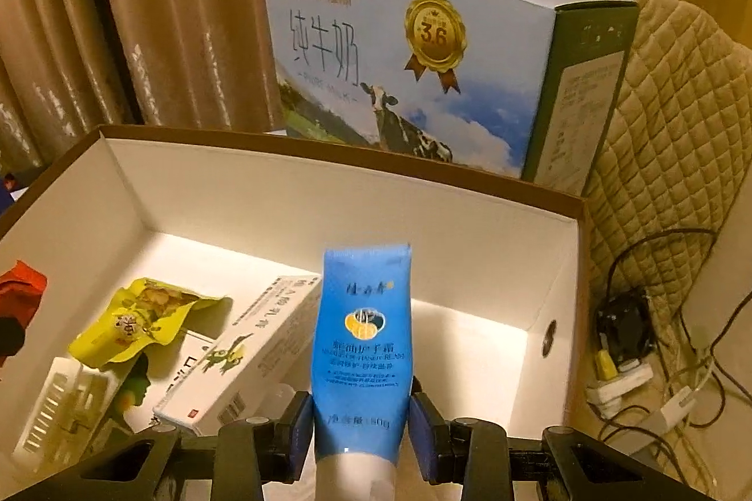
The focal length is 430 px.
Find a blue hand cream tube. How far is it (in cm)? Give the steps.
Position in the image: (361, 347)
Edges: (311, 383), (411, 381)
Size in the image = sqrt((411 - 311)^2 + (383 - 381)^2) = 100 px
Physical size: about 3.5 cm
Depth = focal length * physical size / size in the image = 430 * 3.5 / 100 = 15.1 cm
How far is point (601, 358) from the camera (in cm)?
56.0
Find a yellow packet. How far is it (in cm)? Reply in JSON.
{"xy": [145, 313], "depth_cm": 25.8}
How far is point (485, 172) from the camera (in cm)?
19.6
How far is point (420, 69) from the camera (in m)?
0.230
